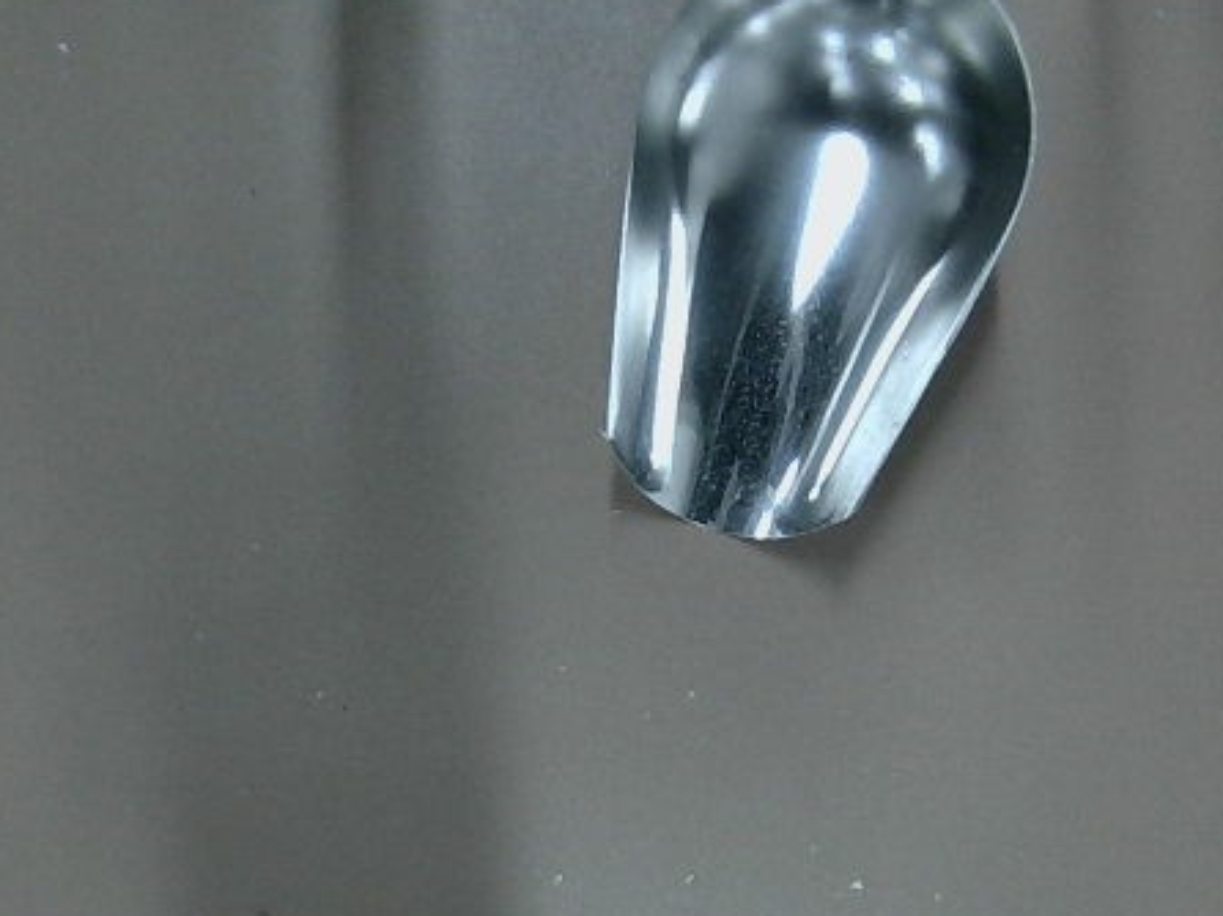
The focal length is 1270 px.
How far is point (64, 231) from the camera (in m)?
0.343
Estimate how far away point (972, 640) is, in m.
0.347
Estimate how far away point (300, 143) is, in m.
0.343
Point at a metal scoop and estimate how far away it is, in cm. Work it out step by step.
Position in the image: (832, 141)
Edges: (627, 216), (988, 273)
Span in the image = √((988 - 627)² + (273 - 216)²) = 365 px
Physical span ≈ 9.0 cm
Depth = focal length · physical span / span in the image = 1270 · 9.0 / 365 = 31.3 cm
